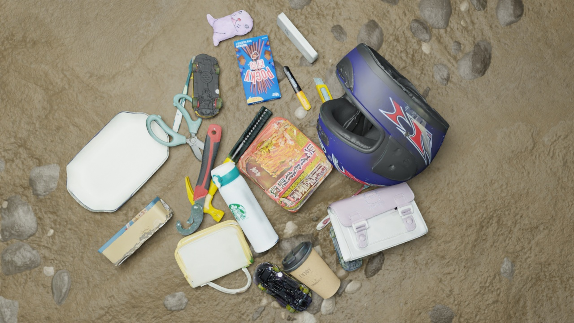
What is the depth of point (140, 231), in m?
0.932
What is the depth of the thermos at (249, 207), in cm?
96.4
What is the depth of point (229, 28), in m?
0.980
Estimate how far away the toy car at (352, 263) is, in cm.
101.8
